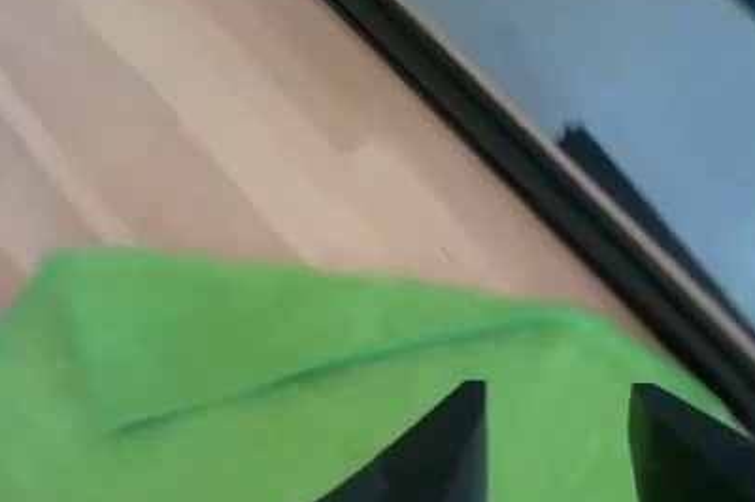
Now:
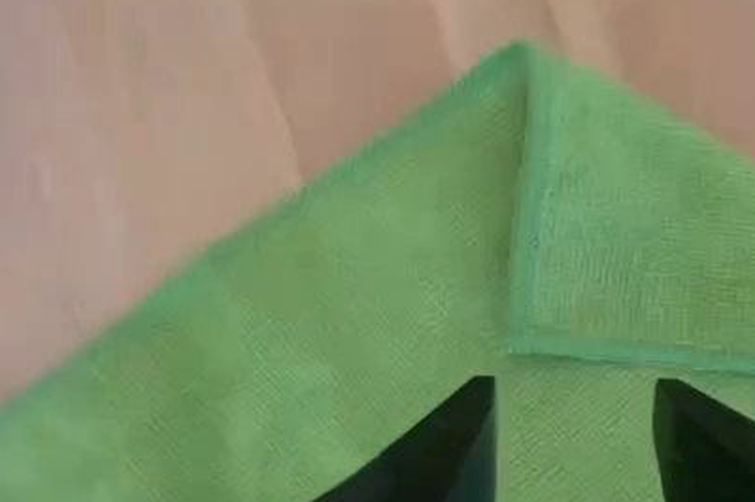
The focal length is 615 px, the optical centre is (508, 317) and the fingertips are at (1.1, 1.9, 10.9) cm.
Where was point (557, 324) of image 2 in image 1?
[132, 402]
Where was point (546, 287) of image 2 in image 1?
[120, 383]
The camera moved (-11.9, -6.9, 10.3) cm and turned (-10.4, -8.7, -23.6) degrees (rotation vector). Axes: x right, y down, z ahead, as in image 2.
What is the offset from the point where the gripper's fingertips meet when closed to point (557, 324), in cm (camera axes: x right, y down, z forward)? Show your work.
In image 1: (132, 402)
Lens distortion: small
Corrected for the turn = (132, 402) rotated by (10.4, 8.7, 23.6) degrees = (264, 161)
Shift in x = 264 - 557 = -293 px
Pixels from centre = 264 - 508 = -244 px
Depth = (focal length * move right - pixels from centre * move ahead) / shift = (615 * (-11.9) - (-244) * 10.3) / (-293) = (-7318.5 - (-2513.2)) / (-293) = -4805.3 / (-293) = 16.4 cm
Right of the camera = (x - centre x) * depth / focal length = (557 - 508) * 16.4 / 615 = 1.3 cm
Down from the camera = (y - centre y) * depth / focal length = (324 - 317) * 16.4 / 615 = 0.2 cm
From the fingertips = (right, down, depth) - fingertips = (1.3, 0.2, 16.4) - (1.1, 1.9, 10.9) = (0.2, -1.7, 5.5) cm
Between the fingers? no
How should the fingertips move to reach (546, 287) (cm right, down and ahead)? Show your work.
In image 1: (120, 383)
Lens distortion: small
Corrected for the turn = (120, 383) rotated by (10.4, 8.7, 23.6) degrees = (260, 140)
Shift in x = 260 - 546 = -286 px
Pixels from centre = 260 - 508 = -248 px
Depth = (focal length * move right - pixels from centre * move ahead) / shift = (615 * (-11.9) - (-248) * 10.3) / (-286) = (-7318.5 - (-2554.4)) / (-286) = -4764.1 / (-286) = 16.7 cm
Right of the camera = (x - centre x) * depth / focal length = (546 - 508) * 16.7 / 615 = 1.0 cm
Down from the camera = (y - centre y) * depth / focal length = (287 - 317) * 16.7 / 615 = -0.8 cm
From the fingertips = (right, down, depth) - fingertips = (1.0, -0.8, 16.7) - (1.1, 1.9, 10.9) = (-0.1, -2.7, 5.8) cm
Between the fingers? no
